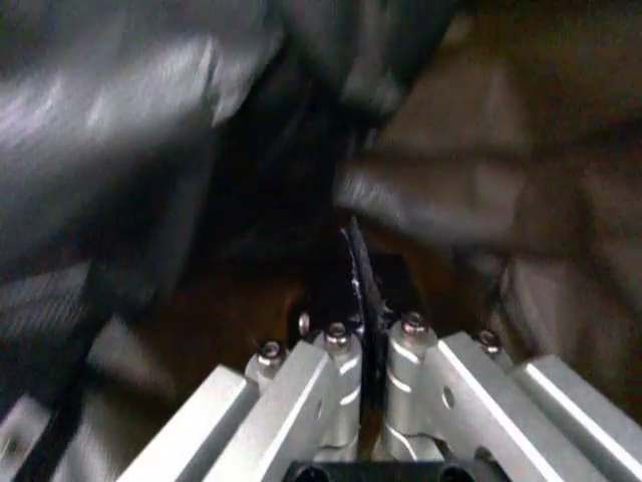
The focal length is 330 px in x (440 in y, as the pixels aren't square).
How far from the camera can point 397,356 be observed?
8.2 centimetres

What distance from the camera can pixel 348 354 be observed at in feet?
0.277

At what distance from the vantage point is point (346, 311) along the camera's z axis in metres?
0.096

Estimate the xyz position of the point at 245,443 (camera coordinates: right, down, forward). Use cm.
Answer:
(-1.3, 2.7, 5.9)

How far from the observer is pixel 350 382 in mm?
85

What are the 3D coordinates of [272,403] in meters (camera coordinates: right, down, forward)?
(-0.009, 0.024, 0.065)

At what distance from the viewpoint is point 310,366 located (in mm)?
72

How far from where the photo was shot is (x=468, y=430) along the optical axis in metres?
0.068

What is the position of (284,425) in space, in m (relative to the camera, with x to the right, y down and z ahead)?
(-0.006, 0.026, 0.061)

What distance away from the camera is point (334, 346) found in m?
0.085

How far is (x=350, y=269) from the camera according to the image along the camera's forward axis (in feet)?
0.380

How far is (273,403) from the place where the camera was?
6.5 centimetres
